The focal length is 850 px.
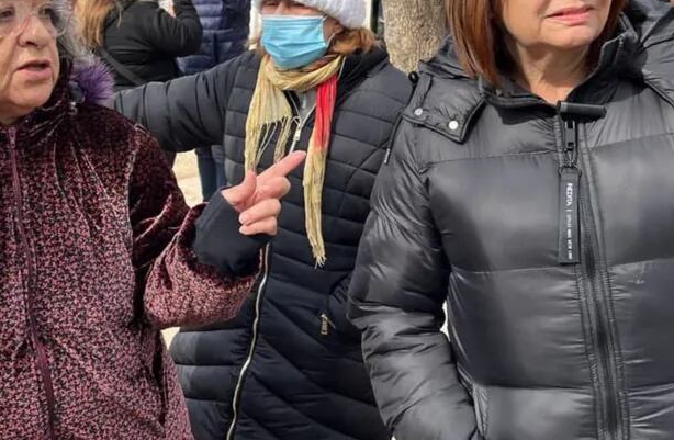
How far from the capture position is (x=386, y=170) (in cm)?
168

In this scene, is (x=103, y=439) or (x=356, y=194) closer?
(x=103, y=439)

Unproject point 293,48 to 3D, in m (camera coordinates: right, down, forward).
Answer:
(-0.11, -0.44, 2.18)

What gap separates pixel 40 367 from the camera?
1.50 meters

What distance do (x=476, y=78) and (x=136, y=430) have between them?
92 centimetres

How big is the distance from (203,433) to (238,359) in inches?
8.8

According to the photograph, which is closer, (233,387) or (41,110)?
(41,110)

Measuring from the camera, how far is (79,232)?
1.57m

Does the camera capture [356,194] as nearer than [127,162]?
No

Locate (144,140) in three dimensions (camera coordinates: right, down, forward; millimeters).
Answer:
(-392, -161, 1724)

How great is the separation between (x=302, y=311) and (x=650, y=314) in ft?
3.04

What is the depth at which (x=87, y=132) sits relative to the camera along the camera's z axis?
1.65m

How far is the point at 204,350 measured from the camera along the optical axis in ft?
7.21

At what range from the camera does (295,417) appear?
2150 millimetres

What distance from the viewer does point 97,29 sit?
180 inches

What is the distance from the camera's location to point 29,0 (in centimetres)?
156

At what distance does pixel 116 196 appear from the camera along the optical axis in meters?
1.63

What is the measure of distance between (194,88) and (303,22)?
38cm

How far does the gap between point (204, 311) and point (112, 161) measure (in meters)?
0.34

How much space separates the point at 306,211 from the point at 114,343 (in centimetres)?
66

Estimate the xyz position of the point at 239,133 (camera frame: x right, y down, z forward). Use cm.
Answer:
(-26, -23, 224)
